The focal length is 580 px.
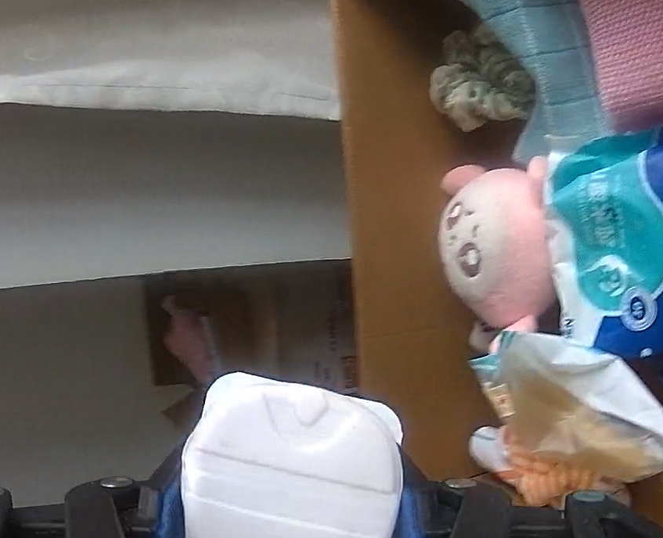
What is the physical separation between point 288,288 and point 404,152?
784 millimetres

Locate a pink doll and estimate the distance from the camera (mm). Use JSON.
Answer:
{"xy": [492, 250], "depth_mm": 355}

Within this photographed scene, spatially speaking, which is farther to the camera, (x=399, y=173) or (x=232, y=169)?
(x=232, y=169)

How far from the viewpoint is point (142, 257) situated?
0.881 metres

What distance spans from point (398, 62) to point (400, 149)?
67mm

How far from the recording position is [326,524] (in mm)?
104

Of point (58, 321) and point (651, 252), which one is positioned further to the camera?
point (58, 321)

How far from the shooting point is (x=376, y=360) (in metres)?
0.404

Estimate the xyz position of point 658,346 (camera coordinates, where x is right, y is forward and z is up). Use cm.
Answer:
(17.9, 28.4, -3.8)

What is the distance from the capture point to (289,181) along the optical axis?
94.3 cm

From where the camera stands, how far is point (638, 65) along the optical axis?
269mm

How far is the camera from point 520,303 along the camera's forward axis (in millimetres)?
354

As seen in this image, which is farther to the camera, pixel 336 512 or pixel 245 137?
pixel 245 137

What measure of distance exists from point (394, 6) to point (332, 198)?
0.574 m

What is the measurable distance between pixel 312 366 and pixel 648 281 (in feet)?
3.352

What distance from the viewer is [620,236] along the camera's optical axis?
293mm

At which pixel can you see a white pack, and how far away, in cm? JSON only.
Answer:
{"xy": [289, 496], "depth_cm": 10.5}

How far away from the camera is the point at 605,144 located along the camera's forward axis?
300 millimetres

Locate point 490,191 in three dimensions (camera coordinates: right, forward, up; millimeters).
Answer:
(101, 364, 50)
